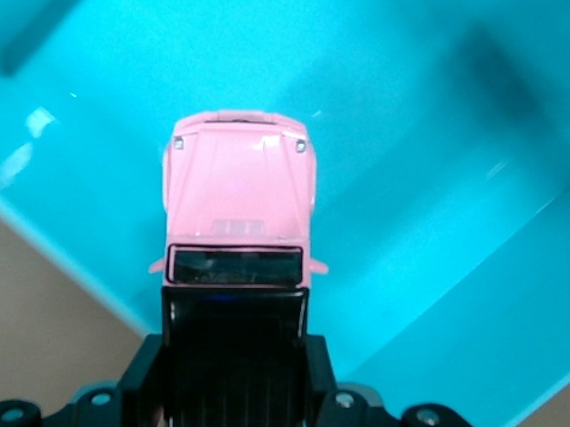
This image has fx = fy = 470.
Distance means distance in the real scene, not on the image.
Between the spot at column 120, row 152 and the spot at column 321, row 337, the distance is 17.1 centimetres.
In this photo, of the spot at column 129, row 401 and the spot at column 240, row 257, the more distant one is the spot at column 240, row 257.
Along the optical axis, the spot at column 441, row 312 lies beyond the spot at column 60, row 258 by 7.0 centimetres.
distance from the spot at column 228, row 299 to the spot at column 441, row 312 is roughly 20.3 centimetres
